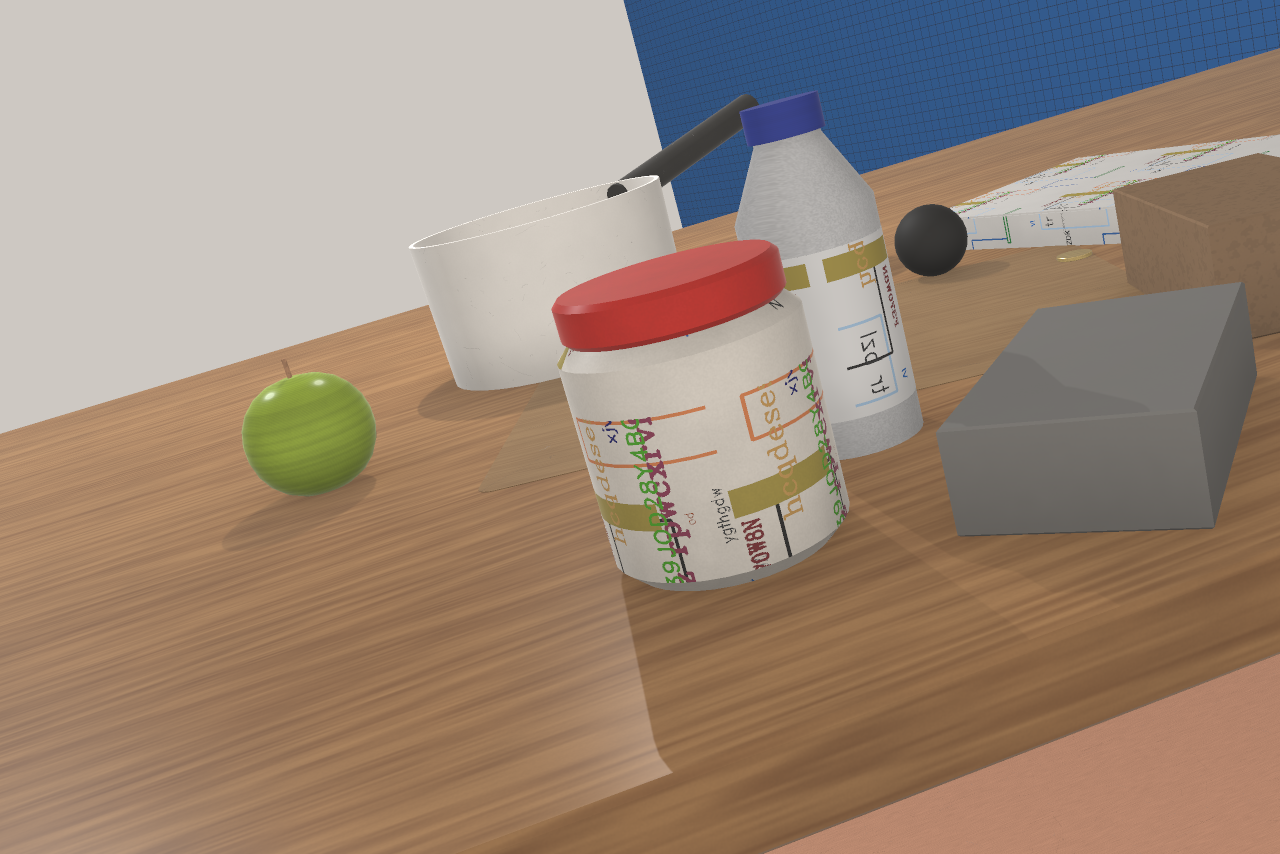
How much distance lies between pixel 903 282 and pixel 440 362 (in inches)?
14.03

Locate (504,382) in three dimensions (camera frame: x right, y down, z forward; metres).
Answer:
(-0.084, -0.028, 0.758)

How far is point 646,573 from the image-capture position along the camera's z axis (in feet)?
1.273

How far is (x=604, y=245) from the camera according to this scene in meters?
0.735

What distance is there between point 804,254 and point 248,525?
32.6cm

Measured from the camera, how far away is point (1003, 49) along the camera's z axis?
13.527 ft

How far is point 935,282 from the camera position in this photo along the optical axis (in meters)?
0.719

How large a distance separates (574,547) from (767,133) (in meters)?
0.168

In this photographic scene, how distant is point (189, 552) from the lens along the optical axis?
1.947ft

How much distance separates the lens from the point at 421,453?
65.9 cm

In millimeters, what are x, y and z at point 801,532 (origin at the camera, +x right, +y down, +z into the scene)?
(50, 33, 378)

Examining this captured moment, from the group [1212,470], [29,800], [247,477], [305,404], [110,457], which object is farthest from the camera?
[110,457]

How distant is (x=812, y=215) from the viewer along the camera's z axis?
1.448ft

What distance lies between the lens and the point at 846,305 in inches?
17.73

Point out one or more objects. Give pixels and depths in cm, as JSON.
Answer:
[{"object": "coin", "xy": [1074, 255], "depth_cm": 68.0}, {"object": "bottle", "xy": [832, 271], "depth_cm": 44.7}]

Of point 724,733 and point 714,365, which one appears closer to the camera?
point 724,733

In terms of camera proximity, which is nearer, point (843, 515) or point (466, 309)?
point (843, 515)

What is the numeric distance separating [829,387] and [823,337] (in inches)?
0.77
